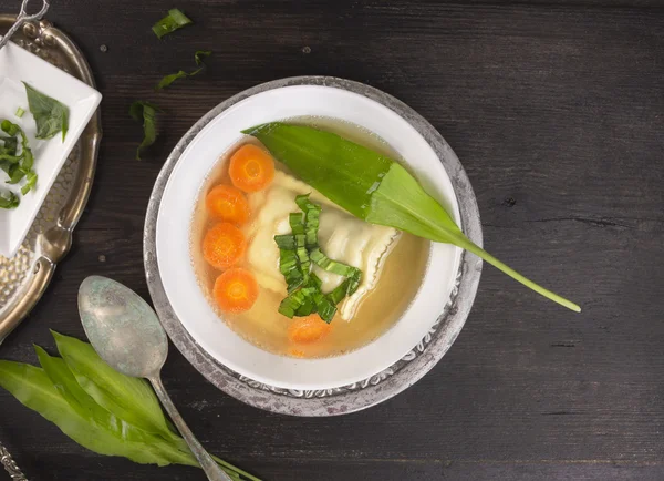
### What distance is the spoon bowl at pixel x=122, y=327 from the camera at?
62.6 centimetres

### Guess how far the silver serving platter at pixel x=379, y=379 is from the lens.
63.5 centimetres

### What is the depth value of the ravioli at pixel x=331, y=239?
62.6 centimetres

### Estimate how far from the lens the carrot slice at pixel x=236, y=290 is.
62.0 centimetres

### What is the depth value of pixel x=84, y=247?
65.0 centimetres

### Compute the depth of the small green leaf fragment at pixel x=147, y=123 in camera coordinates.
63.5 centimetres

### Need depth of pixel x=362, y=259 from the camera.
62.6 centimetres

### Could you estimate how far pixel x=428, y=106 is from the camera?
64.5 centimetres

